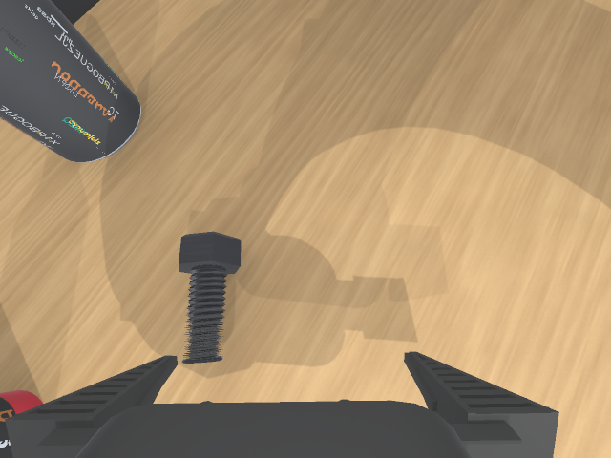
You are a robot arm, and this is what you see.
What distance separates the bolt located at (207, 289) from the camera in centimeters?
It's about 14.7 cm away.
How far away from the viewer does the spot at pixel (470, 241) sit in centimeters?
I'd estimate 15.8 cm.
Has the can located at (61, 85) got more than 7 cm of space between it and the camera? Yes or no?
Yes.
The bolt located at (207, 289) and the can located at (61, 85): distance in centimeters?
roughly 15.1 cm
What distance is there between the spot at pixel (278, 245) and the spot at pixel (276, 163) in centimeters?
Roughly 5.9 cm in a straight line.
As seen in the photo, which lies farther from the camera: the spot at pixel (382, 97) or the spot at pixel (401, 377)?
The spot at pixel (382, 97) is farther.
Next: the spot at pixel (479, 115) or the spot at pixel (217, 369), which is closer to the camera?
Going with the spot at pixel (217, 369).
how far away is the spot at pixel (276, 163) from the camera in this shot
Give it in centimeters.
19.4 cm, roughly.
